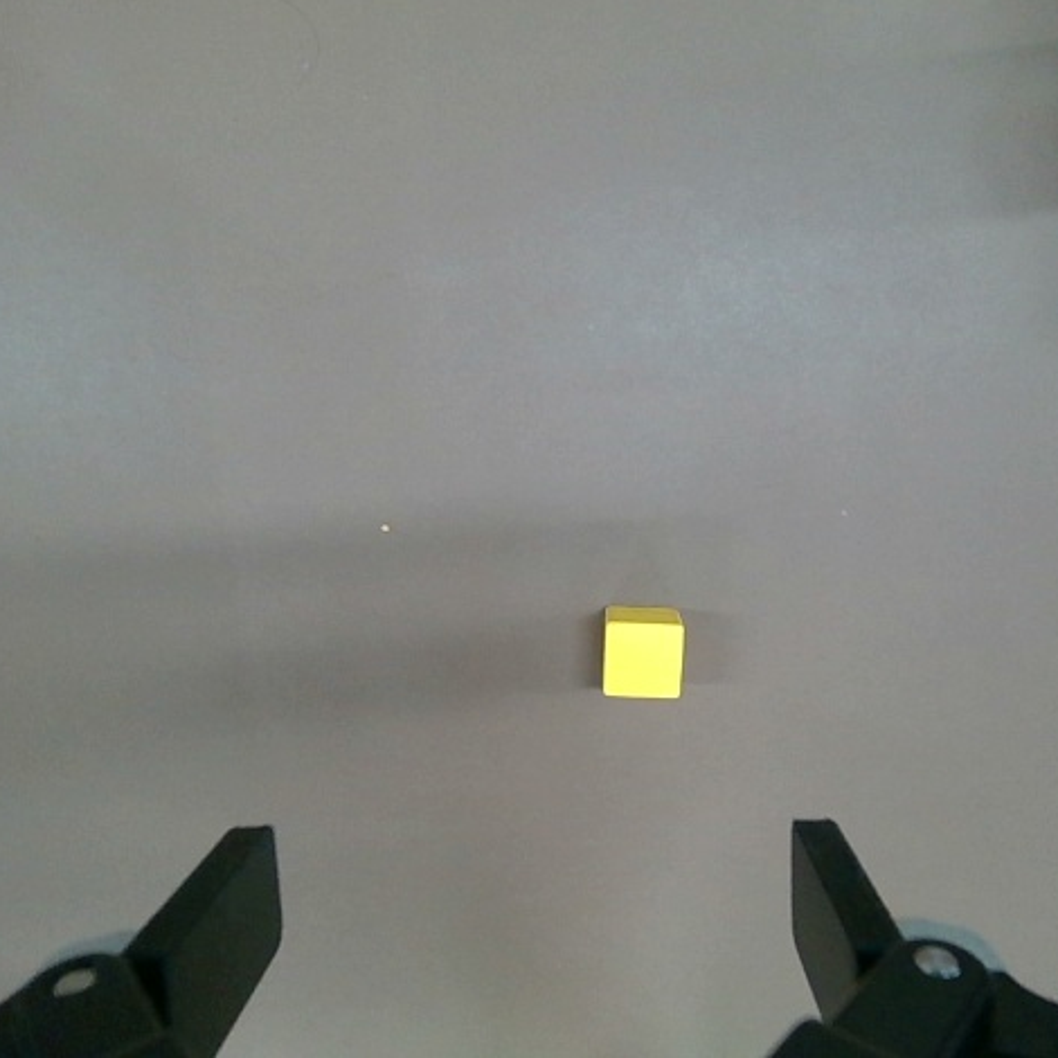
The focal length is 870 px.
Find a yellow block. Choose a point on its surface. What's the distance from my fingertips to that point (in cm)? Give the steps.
Where the fingertips would meet: pixel (536, 838), depth ≈ 16.4 cm
Yellow block: pixel (644, 635), depth ≈ 54.9 cm
Forward = object depth − fingertip depth = 54.9 − 16.4 = 38.5 cm
Right of the fingertips ≈ 4.3 cm
Down from the fingertips ≈ 1.2 cm
Total distance = √(forward² + right² + down²) = √(38.5² + 4.3² + 1.2²) = 38.8 cm
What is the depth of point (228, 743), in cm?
61.6
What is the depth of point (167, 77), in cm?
54.7
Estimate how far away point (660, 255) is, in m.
0.56
